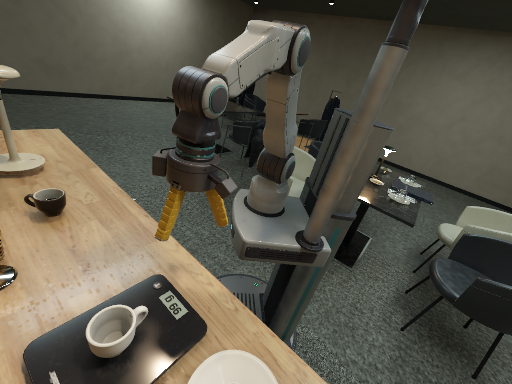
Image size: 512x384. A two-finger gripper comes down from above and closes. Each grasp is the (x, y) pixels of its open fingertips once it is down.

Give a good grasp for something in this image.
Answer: [[27, 211], [70, 197]]

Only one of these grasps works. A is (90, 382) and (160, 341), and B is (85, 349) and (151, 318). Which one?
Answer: B

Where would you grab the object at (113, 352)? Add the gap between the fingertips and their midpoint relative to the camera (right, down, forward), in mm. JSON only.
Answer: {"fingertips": [[84, 345], [151, 317]], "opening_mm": 90, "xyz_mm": [-210, 215, 354]}

